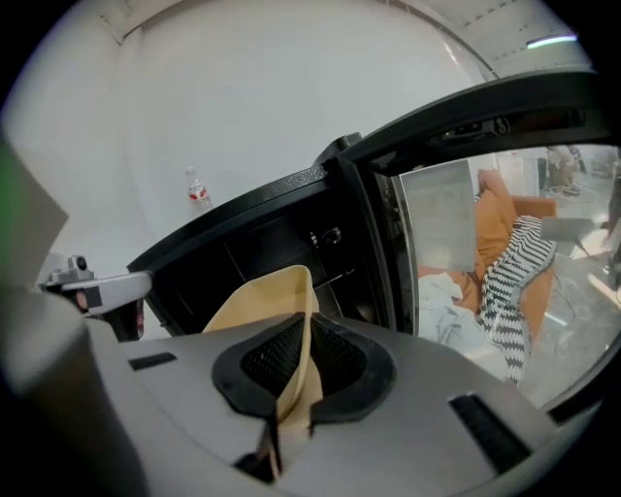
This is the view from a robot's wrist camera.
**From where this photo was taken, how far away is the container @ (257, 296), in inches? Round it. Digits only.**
8

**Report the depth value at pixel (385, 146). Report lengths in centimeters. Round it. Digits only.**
10

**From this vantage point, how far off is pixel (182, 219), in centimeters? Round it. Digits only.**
42

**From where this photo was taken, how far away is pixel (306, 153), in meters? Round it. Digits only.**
0.48

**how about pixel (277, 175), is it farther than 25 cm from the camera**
Yes.

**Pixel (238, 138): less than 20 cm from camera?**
No.

